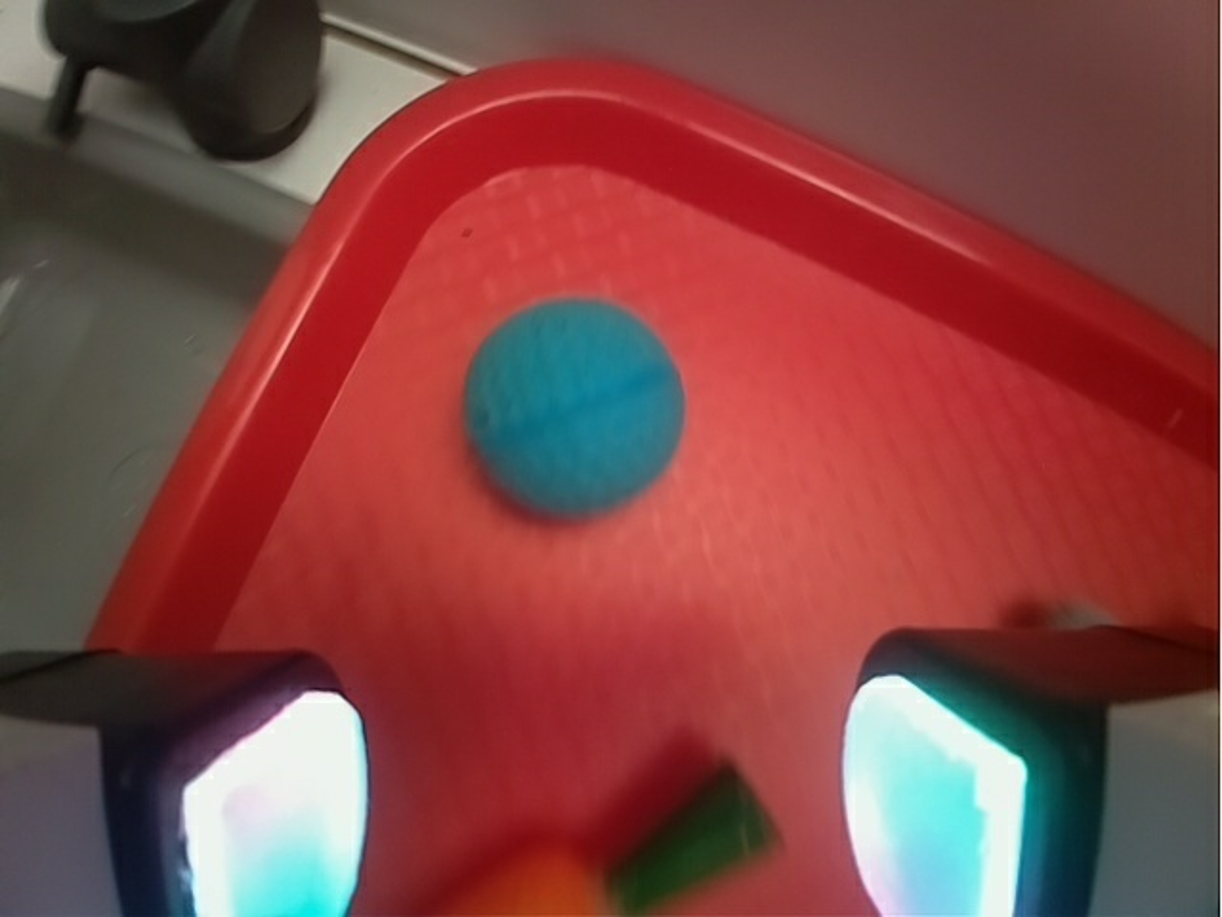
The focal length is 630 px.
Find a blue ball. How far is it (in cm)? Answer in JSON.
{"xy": [571, 405], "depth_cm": 10.3}
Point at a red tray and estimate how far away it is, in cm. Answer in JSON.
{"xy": [289, 363], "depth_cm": 12.5}
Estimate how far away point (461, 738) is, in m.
0.127
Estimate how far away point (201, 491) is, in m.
0.117
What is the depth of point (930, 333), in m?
0.146
